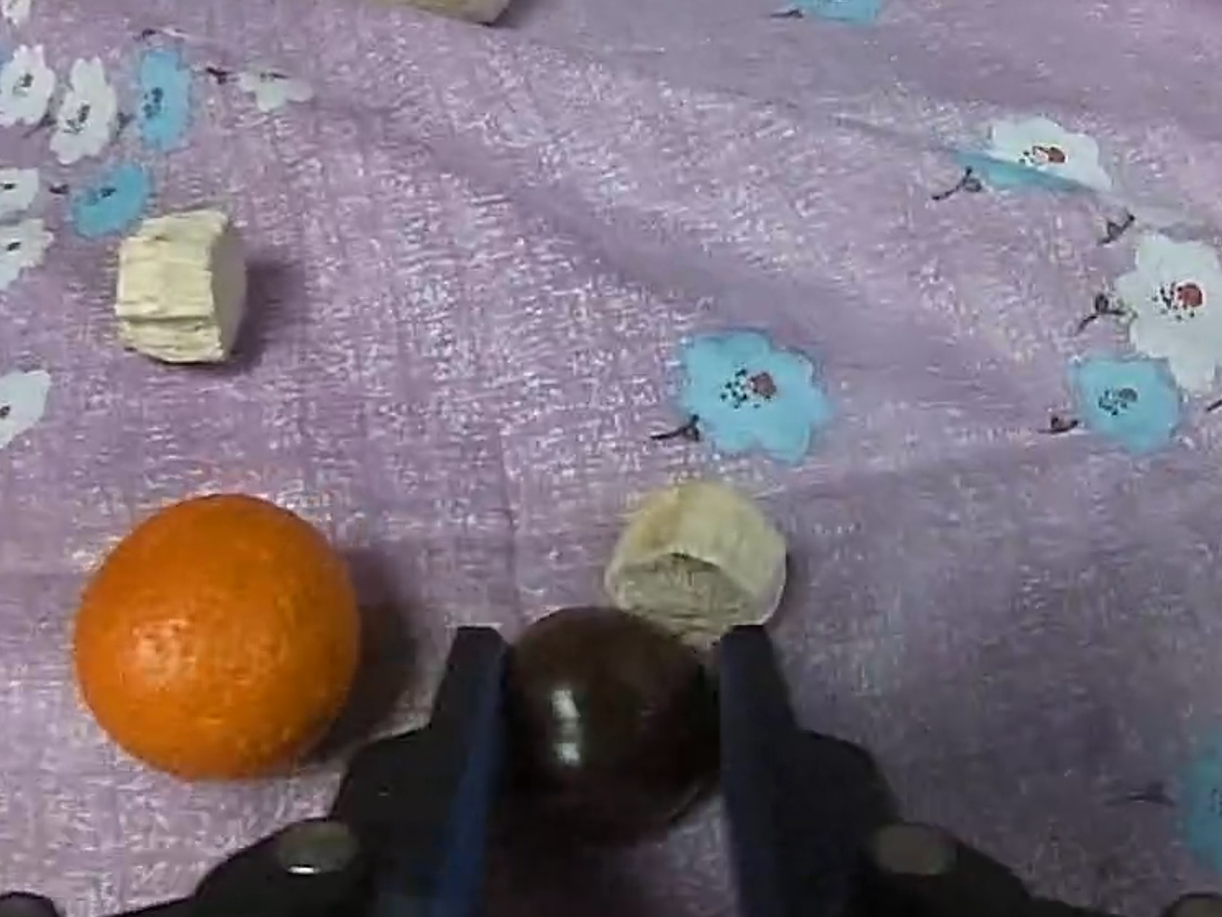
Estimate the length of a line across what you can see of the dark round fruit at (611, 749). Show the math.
Physical span ≈ 2.6 cm
Edge pixels: (611, 607), (611, 839)
Span in pixels = 839 - 607 = 232 px
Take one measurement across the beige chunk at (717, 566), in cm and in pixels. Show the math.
Physical span ≈ 2.1 cm
Edge pixels: (623, 522), (782, 597)
Span in pixels = √((782 - 623)² + (597 - 522)²) = 176 px
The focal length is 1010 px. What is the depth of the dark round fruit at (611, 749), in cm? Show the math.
Distance from the camera = focal length × physical span / span in pixels = 1010 × 2.6 / 232 = 11.3 cm
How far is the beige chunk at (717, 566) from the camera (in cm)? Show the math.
Distance from the camera = focal length × physical span / span in pixels = 1010 × 2.1 / 176 = 12.1 cm
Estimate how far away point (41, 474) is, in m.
0.138
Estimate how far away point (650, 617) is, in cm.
11.7
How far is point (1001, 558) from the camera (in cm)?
13.0
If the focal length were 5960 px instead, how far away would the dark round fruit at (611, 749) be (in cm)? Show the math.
Distance from the camera = focal length × physical span / span in pixels = 5960 × 2.6 / 232 = 66.8 cm
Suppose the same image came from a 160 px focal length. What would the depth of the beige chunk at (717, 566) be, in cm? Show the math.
Distance from the camera = focal length × physical span / span in pixels = 160 × 2.1 / 176 = 1.9 cm
